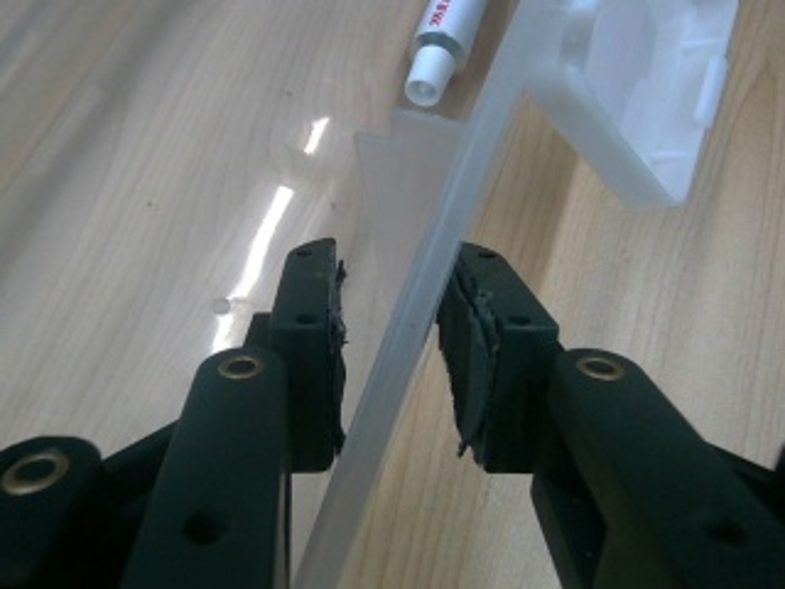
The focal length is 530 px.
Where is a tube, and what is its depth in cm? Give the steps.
Pixel: (442, 42)
Edges: (413, 39), (466, 58)
Apparent size = sqrt((466 - 413)^2 + (58 - 39)^2) = 56 px
True size ≈ 2.1 cm
Distance = focal length * true size / apparent size = 530 * 2.1 / 56 = 19.9 cm
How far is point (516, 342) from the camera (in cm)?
7.9
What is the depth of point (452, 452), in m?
0.16
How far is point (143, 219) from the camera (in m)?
0.20
